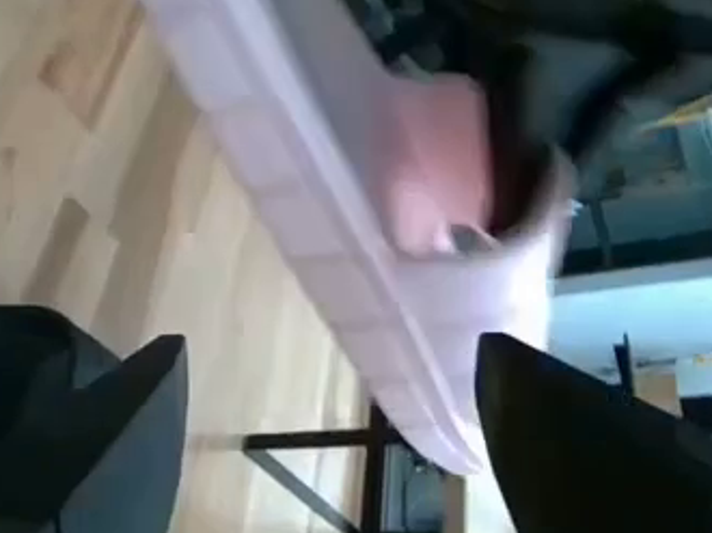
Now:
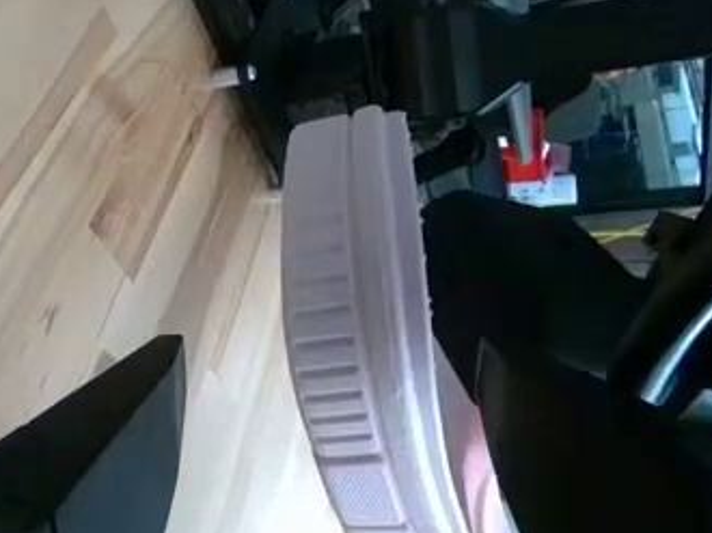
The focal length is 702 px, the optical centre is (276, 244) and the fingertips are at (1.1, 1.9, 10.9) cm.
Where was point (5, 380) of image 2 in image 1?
out of view
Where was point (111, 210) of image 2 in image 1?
[60, 64]
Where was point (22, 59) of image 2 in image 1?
out of view
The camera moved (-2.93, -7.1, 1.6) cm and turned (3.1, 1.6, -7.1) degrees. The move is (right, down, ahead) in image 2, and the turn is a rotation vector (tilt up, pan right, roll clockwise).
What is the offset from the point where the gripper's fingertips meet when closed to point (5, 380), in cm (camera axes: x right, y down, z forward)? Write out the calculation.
Same point in image 1: out of view, so can't triangulate
Estimated depth ≈ 28.0 cm
Right of the camera = (x − centre x) × depth / focal length = (5 − 276) × 28.0 / 702 = -10.8 cm
Down from the camera = (y − centre y) × depth / focal length = (380 − 244) × 28.0 / 702 = 5.4 cm
From the fingertips = (right, down, depth) − fingertips = (-10.8, 5.4, 28.0) − (1.1, 1.9, 10.9) = (-11.9, 3.5, 17.1) cm
Is that point where the fingertips would close? no
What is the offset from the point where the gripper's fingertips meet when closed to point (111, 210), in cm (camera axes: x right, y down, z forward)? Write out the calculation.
Same point in image 1: (60, 64)
Lens distortion: small
Without the rotation = (60, 64) rotated by (-3.1, -1.6, 7.1) degrees = (63, 76)
Shift in y = 76 − 210 = -134 px
Pixels from centre = 76 − 244 = -168 px
Depth = (focal length × move down − pixels from centre × move ahead) / shift = (702 × (-7.1) − (-168) × 1.6) / (-134) = (-4984.2 − (-268.8)) / (-134) = -4715.4 / (-134) = 35.2 cm
Right of the camera = (x − centre x) × depth / focal length = (111 − 276) × 35.2 / 702 = -8.3 cm
Down from the camera = (y − centre y) × depth / focal length = (210 − 244) × 35.2 / 702 = -1.7 cm
From the fingertips = (right, down, depth) − fingertips = (-8.3, -1.7, 35.2) − (1.1, 1.9, 10.9) = (-9.4, -3.6, 24.3) cm
Is that point where the fingertips would close? no
